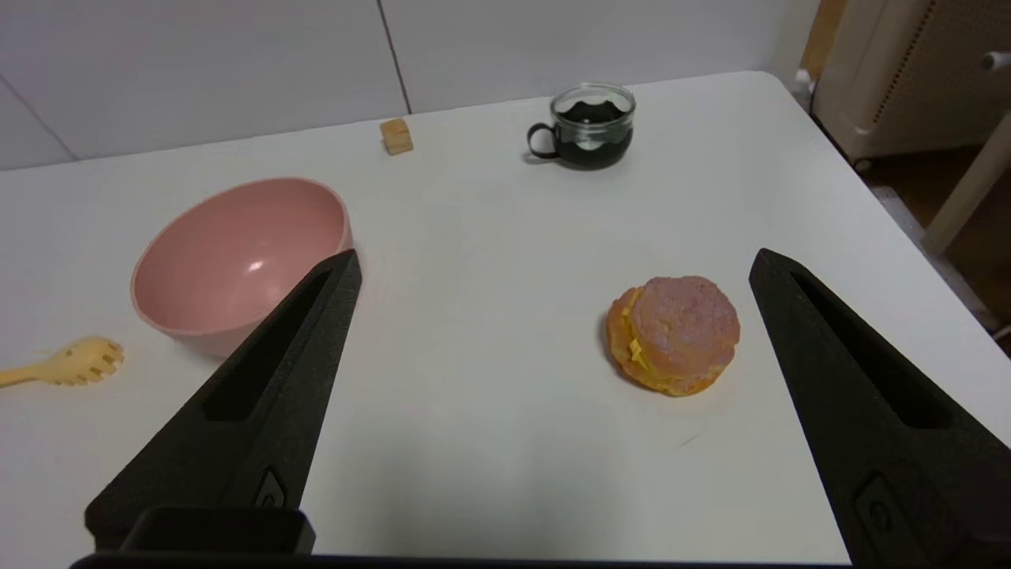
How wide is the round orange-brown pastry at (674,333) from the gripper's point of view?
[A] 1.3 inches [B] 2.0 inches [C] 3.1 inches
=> [C] 3.1 inches
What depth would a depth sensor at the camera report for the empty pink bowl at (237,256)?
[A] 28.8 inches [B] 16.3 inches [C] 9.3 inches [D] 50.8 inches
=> [B] 16.3 inches
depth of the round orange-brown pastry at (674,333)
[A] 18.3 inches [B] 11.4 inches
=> [B] 11.4 inches
